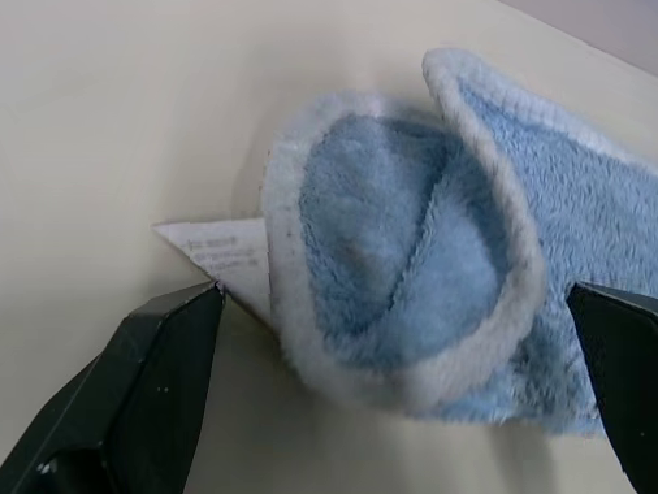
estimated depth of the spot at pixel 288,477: 9.2 centimetres
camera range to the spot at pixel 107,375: 6.7 centimetres
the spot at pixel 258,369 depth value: 10.0 centimetres
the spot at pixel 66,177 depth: 10.7 centimetres
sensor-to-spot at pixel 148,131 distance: 12.0 centimetres
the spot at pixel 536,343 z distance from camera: 11.5 centimetres
